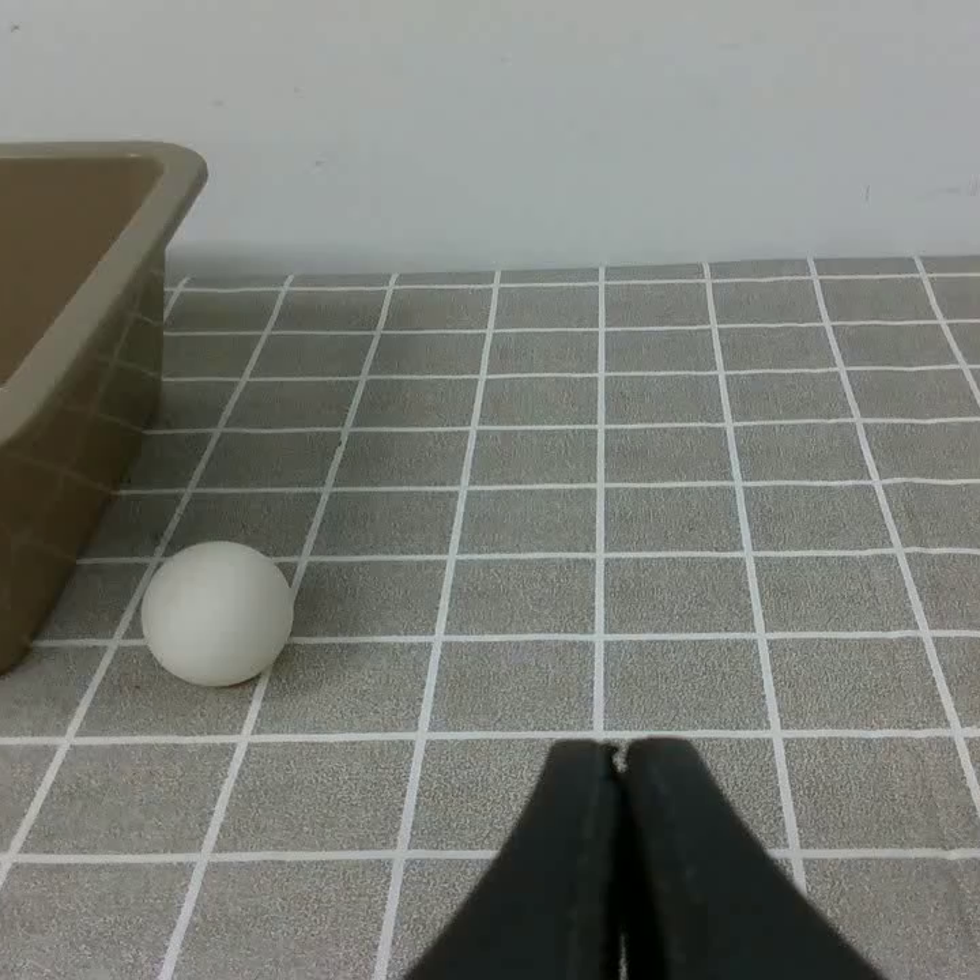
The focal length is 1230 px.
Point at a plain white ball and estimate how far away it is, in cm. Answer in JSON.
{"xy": [215, 614], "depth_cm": 33.4}
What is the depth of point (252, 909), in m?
0.294
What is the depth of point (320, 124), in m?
0.548
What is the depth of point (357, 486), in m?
0.439
